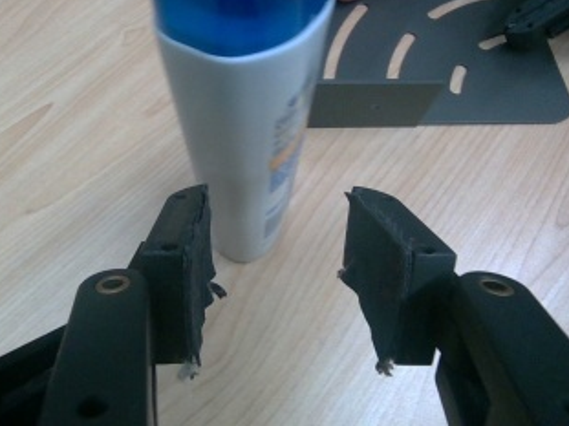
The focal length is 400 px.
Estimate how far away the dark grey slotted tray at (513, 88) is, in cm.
26.4
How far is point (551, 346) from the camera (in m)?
0.06
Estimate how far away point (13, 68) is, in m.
0.26
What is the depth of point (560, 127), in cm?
24.1
